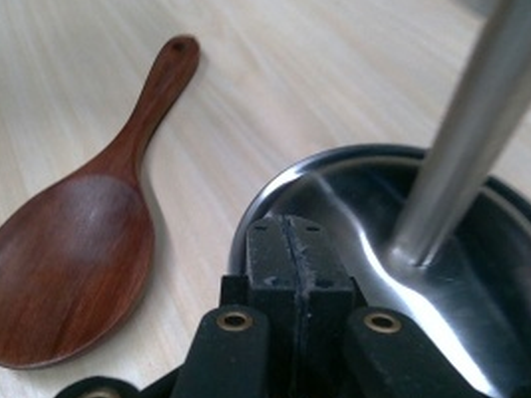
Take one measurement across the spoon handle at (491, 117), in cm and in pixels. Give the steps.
Actual size ≈ 1.6 cm
Endpoints: (456, 95), (512, 130)
Apparent size = √((512 - 456)² + (130 - 95)²) = 66 px
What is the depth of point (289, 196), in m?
0.206
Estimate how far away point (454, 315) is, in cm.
16.7
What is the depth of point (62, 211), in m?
0.199
